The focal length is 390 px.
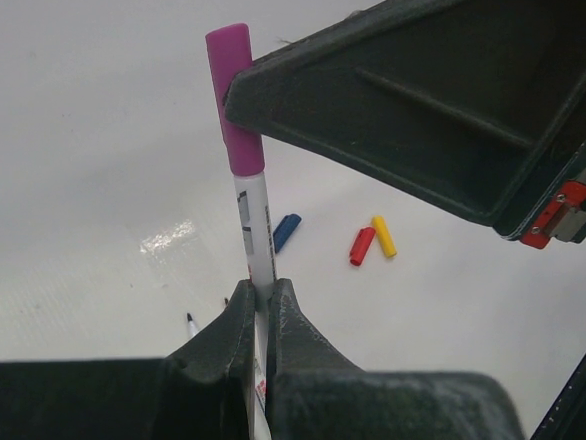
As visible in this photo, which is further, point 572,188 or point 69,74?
point 69,74

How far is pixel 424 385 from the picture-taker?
3.4 cm

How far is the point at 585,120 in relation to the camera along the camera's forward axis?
9.1cm

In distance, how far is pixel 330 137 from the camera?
0.11 m

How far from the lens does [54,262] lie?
0.28 m

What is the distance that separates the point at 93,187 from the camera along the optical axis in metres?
0.31

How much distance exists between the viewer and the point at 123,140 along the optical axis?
0.34 metres

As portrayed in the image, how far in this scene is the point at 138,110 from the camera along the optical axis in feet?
1.16

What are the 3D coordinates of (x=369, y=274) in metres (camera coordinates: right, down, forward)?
(0.072, 0.051, 0.367)

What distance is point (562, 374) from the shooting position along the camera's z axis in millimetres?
399

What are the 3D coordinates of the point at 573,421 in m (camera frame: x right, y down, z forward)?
(0.269, 0.193, 0.370)

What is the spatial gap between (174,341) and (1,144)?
0.20 meters

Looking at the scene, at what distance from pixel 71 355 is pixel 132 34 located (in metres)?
0.31

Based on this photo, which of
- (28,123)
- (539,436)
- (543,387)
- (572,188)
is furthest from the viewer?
(543,387)

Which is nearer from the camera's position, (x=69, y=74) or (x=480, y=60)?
(x=480, y=60)

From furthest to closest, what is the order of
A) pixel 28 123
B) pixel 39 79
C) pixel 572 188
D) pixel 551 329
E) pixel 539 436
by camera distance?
pixel 551 329, pixel 539 436, pixel 39 79, pixel 28 123, pixel 572 188

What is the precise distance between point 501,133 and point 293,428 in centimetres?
9.7

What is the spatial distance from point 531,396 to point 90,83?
1.672 feet

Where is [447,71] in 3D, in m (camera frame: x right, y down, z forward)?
(0.040, -0.038, 0.099)

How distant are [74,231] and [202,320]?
11.8 centimetres

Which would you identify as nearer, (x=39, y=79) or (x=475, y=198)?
(x=475, y=198)

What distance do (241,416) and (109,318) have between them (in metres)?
0.24

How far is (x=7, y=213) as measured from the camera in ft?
0.91
